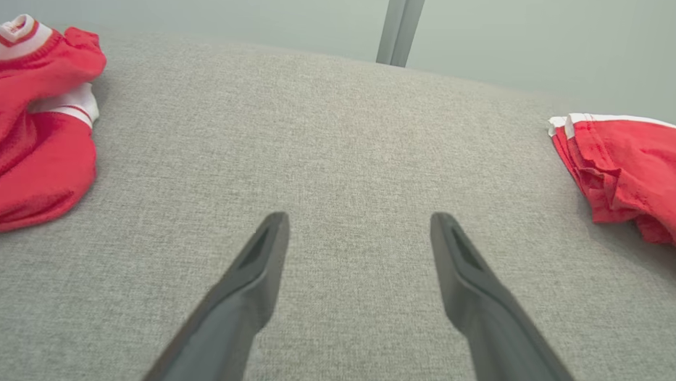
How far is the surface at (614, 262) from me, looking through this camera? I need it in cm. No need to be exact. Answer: 22
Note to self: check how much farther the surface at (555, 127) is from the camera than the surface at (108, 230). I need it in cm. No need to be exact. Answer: 16
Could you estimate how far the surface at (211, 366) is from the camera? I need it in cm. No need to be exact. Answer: 6
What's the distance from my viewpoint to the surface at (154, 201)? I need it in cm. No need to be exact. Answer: 20
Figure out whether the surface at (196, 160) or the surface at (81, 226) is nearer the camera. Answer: surface at (81, 226)
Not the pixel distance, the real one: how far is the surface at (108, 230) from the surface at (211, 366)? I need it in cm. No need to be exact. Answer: 15
